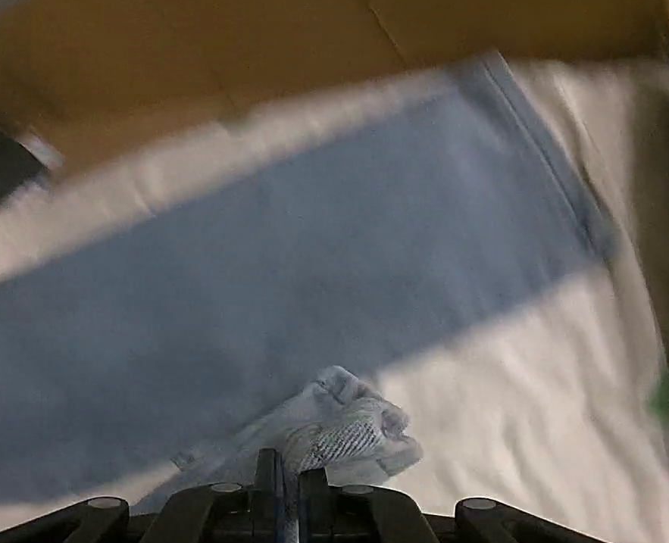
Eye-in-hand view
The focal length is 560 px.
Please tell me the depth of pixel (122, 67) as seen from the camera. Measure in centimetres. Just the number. 60.5
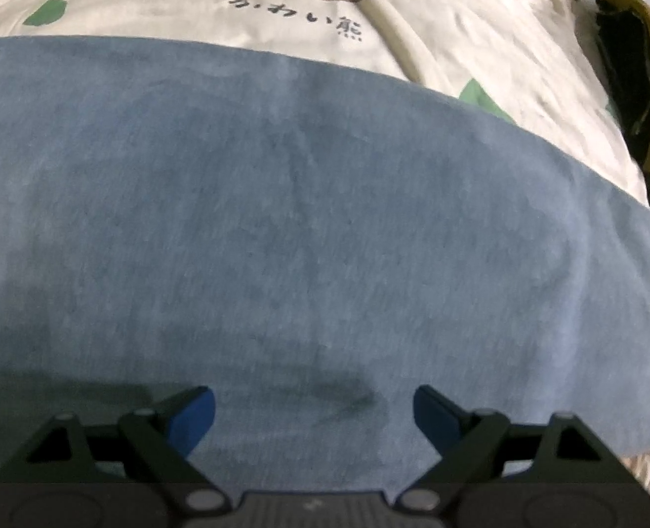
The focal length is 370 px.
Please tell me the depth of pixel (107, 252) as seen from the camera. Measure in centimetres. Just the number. 15.0
